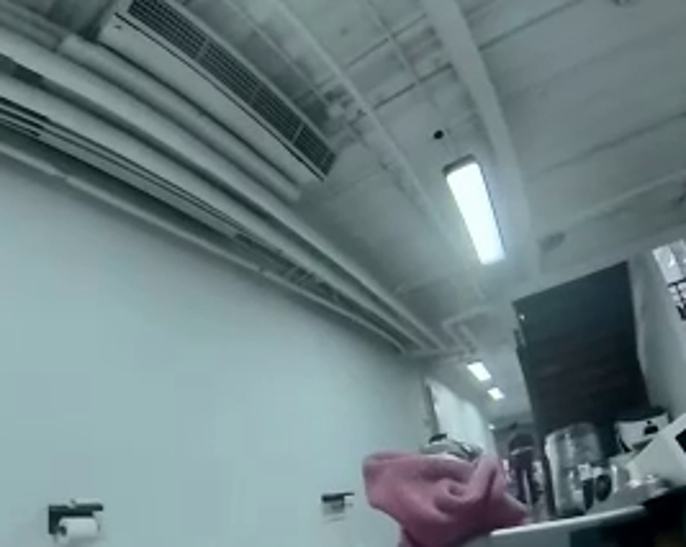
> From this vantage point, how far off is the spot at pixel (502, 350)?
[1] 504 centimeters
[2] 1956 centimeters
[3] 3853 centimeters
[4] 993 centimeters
1
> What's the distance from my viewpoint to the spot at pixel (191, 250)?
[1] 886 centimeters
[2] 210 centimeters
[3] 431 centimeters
2
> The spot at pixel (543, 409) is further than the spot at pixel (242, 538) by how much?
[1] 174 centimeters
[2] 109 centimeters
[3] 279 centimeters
3
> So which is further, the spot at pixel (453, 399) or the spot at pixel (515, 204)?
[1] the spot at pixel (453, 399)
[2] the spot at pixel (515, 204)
1
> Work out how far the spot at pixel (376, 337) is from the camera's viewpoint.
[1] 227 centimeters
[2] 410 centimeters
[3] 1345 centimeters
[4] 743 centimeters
2
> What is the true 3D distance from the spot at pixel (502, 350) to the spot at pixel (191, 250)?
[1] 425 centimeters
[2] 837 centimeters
1
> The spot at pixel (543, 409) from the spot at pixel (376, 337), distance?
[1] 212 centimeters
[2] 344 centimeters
1
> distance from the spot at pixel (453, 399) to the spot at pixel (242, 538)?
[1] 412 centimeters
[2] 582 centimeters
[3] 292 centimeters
1
